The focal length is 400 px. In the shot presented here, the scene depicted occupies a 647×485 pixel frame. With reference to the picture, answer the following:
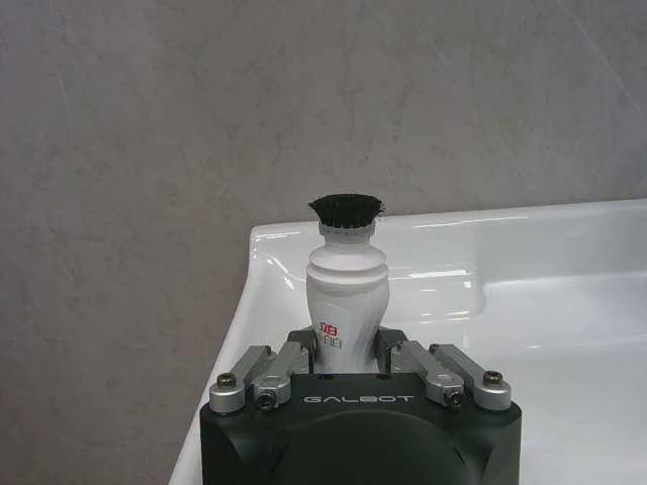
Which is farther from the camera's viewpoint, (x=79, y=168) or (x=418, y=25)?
(x=79, y=168)

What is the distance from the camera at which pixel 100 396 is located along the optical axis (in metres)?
0.51

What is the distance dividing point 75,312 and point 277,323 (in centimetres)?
27.7

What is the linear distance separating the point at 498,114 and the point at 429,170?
0.08m

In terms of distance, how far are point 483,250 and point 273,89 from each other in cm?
24.3

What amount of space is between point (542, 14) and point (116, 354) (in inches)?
21.96

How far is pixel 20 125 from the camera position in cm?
36.5

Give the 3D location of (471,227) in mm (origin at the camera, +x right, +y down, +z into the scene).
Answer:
(139, -20, 374)

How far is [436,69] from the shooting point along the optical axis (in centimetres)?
33.8

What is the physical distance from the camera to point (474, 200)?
388 millimetres

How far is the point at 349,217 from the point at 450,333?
19.1 cm

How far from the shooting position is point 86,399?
0.51 m

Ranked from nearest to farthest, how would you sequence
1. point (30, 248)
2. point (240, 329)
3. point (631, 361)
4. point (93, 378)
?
point (240, 329), point (631, 361), point (30, 248), point (93, 378)

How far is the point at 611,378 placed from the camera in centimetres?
31.1

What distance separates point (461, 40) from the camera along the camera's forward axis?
12.96 inches

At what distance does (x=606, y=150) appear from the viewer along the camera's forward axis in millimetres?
367

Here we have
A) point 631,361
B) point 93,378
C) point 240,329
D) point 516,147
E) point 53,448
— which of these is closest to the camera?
point 240,329

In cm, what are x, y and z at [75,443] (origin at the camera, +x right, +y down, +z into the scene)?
(-34.5, 26.9, 54.6)

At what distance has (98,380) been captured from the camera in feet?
1.63

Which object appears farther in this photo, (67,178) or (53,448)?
(53,448)

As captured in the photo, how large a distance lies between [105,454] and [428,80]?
62.8cm

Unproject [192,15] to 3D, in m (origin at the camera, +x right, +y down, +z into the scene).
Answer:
(-0.108, -0.193, 0.324)
